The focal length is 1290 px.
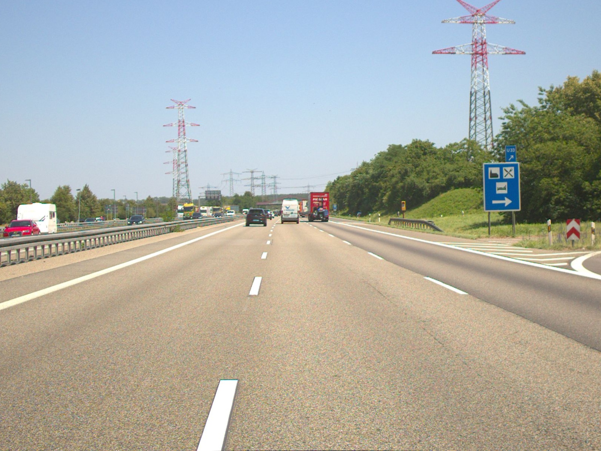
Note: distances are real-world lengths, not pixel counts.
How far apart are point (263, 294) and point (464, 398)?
12.6 m

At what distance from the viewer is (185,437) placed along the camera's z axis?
8581 millimetres

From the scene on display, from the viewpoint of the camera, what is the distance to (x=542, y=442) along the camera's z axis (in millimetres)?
8539

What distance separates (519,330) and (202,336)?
4010 millimetres

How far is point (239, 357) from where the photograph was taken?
13.1 m

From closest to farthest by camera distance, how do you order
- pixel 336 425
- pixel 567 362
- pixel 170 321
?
pixel 336 425 < pixel 567 362 < pixel 170 321

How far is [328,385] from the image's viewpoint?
37.0 feet

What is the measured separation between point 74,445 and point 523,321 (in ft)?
33.4

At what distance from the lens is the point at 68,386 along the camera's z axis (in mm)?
10935

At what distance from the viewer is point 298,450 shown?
8182 mm

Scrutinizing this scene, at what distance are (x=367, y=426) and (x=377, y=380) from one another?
2159mm

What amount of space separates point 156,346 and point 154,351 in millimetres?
419

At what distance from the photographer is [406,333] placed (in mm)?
15671

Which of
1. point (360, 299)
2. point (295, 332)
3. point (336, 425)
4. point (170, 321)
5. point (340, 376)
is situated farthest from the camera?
point (360, 299)

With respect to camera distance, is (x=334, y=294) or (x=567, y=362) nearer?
(x=567, y=362)

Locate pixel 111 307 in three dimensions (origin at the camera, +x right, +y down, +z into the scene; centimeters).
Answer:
(-285, 122, 1947)

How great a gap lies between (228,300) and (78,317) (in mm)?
3420

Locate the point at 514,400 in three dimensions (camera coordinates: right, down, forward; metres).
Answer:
(1.71, 1.38, 10.27)

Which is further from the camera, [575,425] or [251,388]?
[251,388]

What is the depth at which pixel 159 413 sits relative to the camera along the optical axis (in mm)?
9461

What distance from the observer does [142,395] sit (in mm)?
10402

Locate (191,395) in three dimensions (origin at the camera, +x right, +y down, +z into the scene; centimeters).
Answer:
(-87, 135, 1026)

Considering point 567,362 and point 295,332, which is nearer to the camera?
point 567,362
